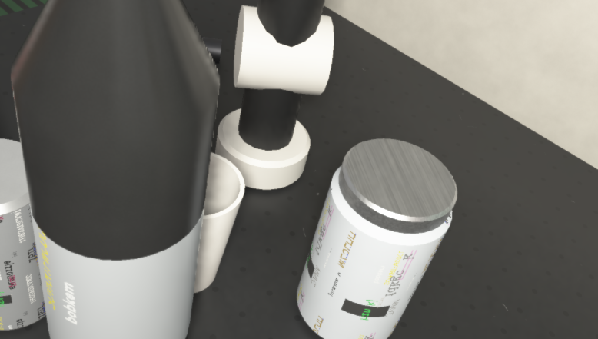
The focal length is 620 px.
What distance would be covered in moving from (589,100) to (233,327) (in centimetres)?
55.0

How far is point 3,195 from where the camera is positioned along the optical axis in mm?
348

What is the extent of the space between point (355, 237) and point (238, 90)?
1.081 ft

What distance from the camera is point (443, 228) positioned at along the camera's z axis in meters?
0.391

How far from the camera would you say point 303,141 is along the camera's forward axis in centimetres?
57.3

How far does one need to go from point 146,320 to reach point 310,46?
25.1cm

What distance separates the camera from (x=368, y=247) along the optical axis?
15.08 inches

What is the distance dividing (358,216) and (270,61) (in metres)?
0.162

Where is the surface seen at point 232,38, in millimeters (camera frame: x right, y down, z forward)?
(-80, -159, 745)

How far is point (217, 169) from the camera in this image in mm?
449

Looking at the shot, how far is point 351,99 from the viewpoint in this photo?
0.698 metres

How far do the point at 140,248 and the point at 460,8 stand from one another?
66.2 cm

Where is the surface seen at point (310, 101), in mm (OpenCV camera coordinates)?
(12, -75, 681)

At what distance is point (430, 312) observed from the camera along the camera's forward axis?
1.642 feet

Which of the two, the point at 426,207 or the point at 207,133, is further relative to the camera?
the point at 426,207

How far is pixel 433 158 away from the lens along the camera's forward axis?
1.349 ft

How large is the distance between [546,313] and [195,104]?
0.396 m

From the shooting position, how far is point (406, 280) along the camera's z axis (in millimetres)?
406

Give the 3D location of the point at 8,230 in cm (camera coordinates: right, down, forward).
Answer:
(-16.8, 3.5, 35.3)
